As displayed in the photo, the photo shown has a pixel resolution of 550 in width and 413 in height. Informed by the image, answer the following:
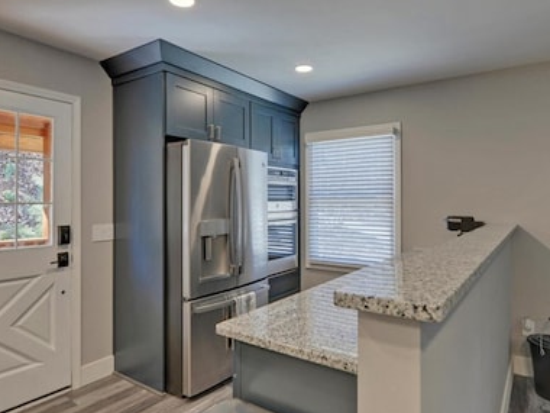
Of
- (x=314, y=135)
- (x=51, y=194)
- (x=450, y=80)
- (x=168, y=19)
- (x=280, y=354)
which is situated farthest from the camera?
(x=314, y=135)

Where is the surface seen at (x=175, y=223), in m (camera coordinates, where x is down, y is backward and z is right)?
(0.12, -2.75, -0.71)

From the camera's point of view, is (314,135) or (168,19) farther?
(314,135)

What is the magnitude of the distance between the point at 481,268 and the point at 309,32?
1.84m

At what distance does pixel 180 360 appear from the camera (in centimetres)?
274

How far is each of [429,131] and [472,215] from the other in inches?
32.9

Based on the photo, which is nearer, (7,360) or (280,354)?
(280,354)

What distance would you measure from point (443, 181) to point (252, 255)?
1826 millimetres

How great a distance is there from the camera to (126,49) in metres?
2.73

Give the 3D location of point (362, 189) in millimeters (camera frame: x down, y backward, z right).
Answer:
(-178, -3883, 876)

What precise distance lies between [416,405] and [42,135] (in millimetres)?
2817

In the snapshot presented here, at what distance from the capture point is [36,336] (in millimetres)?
2653

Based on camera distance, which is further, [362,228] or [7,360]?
[362,228]

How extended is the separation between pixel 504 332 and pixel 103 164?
3.14m

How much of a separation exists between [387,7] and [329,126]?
76.2 inches

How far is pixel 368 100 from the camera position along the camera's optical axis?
3.83 m

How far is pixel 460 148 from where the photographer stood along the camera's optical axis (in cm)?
339

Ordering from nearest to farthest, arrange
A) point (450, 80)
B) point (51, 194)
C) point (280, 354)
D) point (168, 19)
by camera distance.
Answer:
point (280, 354), point (168, 19), point (51, 194), point (450, 80)

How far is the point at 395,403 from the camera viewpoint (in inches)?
32.0

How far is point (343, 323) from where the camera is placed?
1286 millimetres

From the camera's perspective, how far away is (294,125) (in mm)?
4176

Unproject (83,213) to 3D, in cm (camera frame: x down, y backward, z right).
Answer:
(5, -289, -144)

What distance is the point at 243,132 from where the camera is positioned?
3.45 meters
